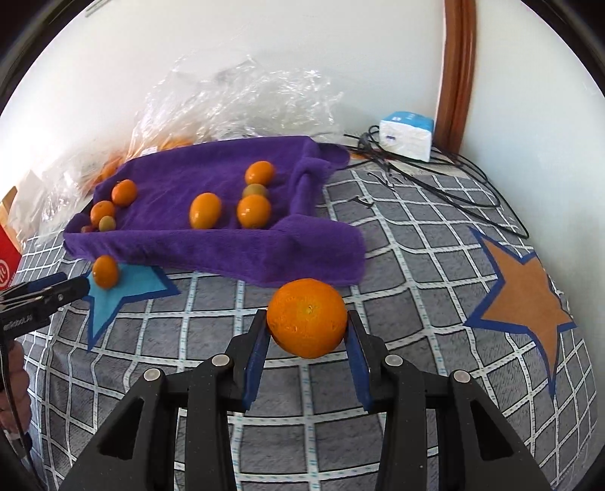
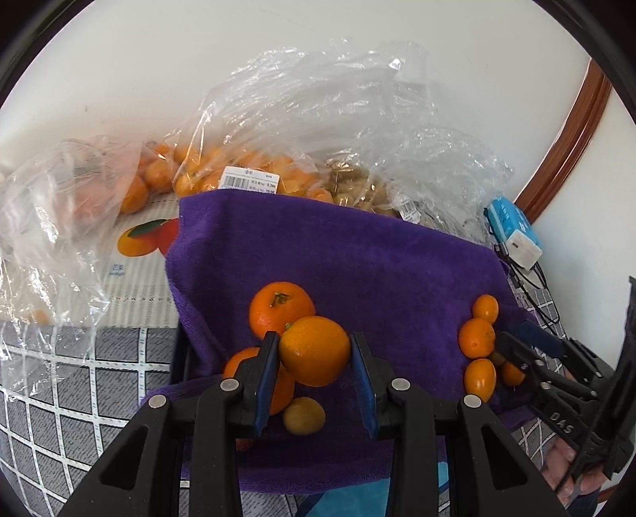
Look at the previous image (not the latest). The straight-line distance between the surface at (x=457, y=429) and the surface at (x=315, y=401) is 0.092 metres.
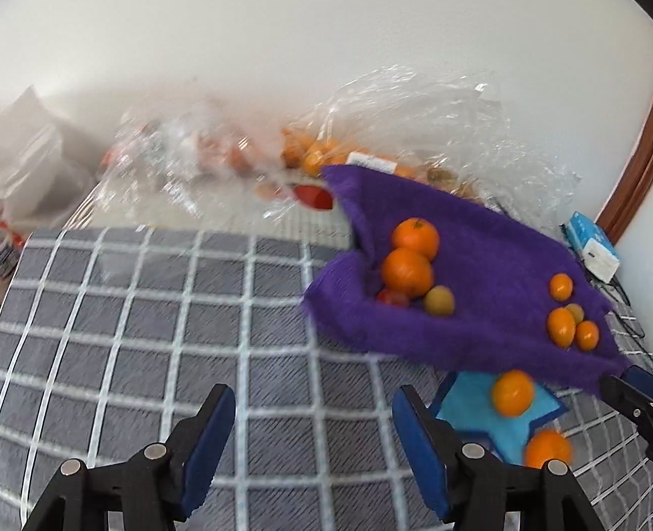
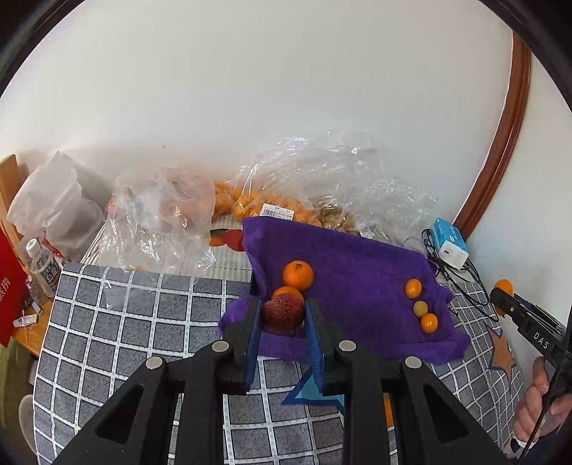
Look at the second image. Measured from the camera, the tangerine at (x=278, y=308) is 0.139 metres away.
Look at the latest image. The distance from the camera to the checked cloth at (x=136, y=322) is 0.205 metres.
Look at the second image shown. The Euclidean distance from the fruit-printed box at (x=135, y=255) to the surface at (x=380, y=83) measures 0.317 metres.
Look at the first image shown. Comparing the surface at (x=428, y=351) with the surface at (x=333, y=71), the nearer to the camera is the surface at (x=428, y=351).
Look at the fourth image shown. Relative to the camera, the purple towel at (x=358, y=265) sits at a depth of 0.366 metres.
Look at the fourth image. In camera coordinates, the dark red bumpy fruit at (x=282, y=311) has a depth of 0.107 metres.
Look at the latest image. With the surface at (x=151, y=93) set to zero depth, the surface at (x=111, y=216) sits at -0.050 metres.
